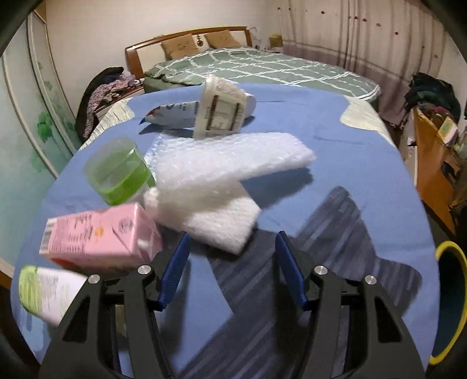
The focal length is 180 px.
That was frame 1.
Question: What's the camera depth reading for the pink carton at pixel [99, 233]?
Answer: 9.3 cm

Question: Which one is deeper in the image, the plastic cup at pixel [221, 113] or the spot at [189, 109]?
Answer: the spot at [189, 109]

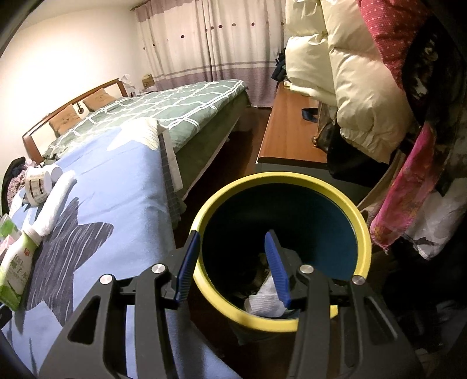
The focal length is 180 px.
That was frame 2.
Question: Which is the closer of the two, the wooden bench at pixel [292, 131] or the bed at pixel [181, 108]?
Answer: the wooden bench

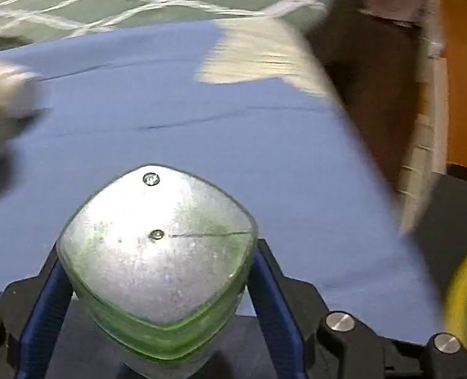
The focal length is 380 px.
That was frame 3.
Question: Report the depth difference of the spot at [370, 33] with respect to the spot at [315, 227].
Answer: 217.7 cm

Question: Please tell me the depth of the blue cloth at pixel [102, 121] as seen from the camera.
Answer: 28.9 cm

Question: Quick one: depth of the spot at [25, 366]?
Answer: 6.3 cm

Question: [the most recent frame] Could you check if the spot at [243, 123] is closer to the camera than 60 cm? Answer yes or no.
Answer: yes

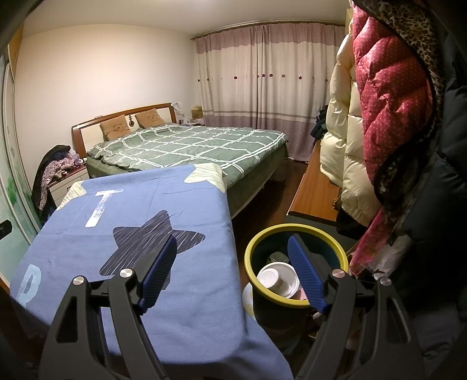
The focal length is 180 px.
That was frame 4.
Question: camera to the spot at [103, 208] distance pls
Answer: 42.4 cm

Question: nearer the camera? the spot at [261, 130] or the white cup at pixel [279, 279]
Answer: the white cup at pixel [279, 279]

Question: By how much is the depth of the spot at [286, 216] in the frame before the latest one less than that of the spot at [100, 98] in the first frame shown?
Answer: 102.4 cm

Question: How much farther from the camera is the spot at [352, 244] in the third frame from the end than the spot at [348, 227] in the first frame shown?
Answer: 6.4 cm

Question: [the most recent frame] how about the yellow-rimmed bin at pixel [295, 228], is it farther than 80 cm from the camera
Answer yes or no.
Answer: no

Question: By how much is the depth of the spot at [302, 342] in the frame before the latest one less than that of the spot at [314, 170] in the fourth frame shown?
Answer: 100.1 cm

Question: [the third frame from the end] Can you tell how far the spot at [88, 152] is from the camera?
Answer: 33.5 cm

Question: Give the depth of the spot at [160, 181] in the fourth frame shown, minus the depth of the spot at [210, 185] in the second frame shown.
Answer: -89.4 cm

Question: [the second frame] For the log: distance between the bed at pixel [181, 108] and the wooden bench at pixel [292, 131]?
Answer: 79.8 cm

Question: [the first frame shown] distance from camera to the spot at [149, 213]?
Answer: 12.4 cm

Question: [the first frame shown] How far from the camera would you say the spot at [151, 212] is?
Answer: 12.4 cm

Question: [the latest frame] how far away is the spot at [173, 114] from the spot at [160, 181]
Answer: 295.8 cm

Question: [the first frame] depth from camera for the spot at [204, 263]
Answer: 12.6 cm

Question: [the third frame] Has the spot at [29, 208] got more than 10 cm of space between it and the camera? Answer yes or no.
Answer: yes

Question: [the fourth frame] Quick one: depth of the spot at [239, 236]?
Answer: 149.1 cm

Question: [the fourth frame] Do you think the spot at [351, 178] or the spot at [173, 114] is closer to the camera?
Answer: the spot at [351, 178]

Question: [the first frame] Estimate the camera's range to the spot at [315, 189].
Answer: 16.0 cm

